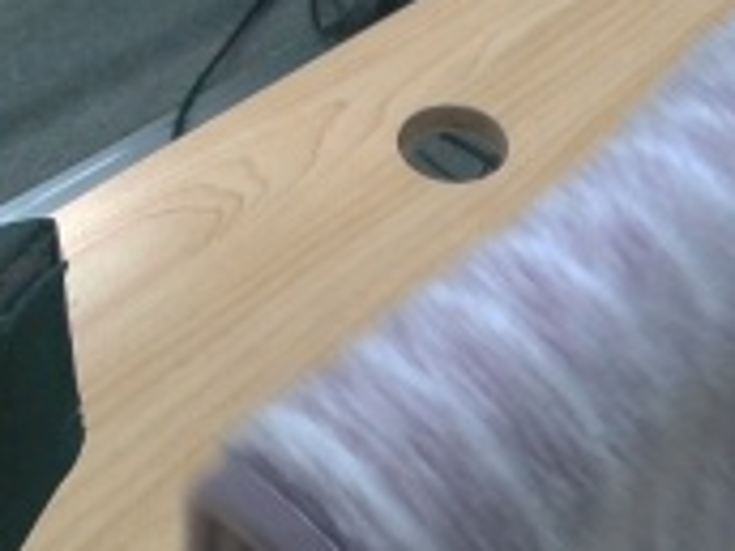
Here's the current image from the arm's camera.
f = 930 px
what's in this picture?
a light wood-grain desktop with a round hole in it, a blurry purplish-grey streaked object at the lower right, a dark object at the left edge, and dark cables over a grey floor at the top.
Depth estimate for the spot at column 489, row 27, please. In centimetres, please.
Roughly 46.7 cm.
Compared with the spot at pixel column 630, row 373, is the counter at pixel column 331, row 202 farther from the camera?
Yes.
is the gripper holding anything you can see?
no gripper visible, so can't tell
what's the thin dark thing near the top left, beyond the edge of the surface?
a black cable
